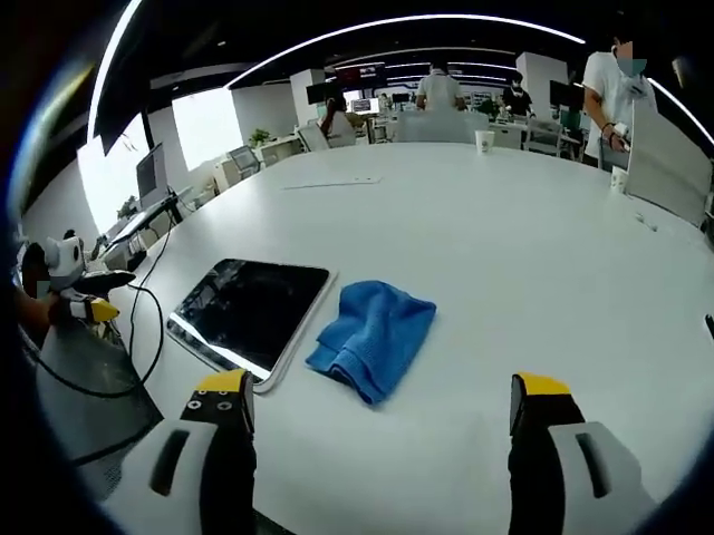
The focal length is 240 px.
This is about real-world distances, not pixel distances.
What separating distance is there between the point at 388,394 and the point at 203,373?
0.616ft

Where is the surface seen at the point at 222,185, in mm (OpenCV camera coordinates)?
(-2867, -1650, 3634)

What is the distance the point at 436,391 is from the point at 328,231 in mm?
287

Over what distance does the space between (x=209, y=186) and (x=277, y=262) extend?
16.285 ft

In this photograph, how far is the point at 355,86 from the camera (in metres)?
2.194

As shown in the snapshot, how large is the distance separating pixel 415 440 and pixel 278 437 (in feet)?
0.329

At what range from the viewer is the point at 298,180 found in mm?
690

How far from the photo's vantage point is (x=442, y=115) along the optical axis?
0.887 metres

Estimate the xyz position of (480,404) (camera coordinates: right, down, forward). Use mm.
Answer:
(78, 96, 136)

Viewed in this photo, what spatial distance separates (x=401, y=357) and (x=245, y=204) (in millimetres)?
627

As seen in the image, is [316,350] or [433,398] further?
[316,350]

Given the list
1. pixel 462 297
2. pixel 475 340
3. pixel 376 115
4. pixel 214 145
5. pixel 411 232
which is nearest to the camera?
pixel 475 340

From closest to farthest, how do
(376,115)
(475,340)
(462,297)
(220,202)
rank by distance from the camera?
(475,340) < (462,297) < (220,202) < (376,115)

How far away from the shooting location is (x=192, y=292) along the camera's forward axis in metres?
0.284

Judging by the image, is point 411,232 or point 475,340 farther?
point 411,232

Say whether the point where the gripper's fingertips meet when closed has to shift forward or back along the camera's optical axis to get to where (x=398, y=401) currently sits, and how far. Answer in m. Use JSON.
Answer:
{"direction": "forward", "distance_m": 0.023}

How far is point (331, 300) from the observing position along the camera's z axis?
9.56 inches

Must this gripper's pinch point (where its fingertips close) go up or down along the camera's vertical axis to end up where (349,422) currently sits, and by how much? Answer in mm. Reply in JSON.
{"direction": "down", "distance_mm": 53}

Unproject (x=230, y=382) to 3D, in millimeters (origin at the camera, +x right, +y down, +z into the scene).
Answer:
(-65, 51, 84)

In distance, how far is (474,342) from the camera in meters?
0.179

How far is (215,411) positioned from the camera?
6.1 cm

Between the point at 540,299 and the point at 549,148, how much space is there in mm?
2918

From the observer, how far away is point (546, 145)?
186.8 centimetres

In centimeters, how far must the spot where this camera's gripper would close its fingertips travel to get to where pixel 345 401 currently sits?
6.0

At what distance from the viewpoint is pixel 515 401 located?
0.267 ft

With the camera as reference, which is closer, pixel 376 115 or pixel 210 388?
pixel 210 388

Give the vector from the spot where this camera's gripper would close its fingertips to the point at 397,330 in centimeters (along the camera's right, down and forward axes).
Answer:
(0.9, -0.8, 5.4)
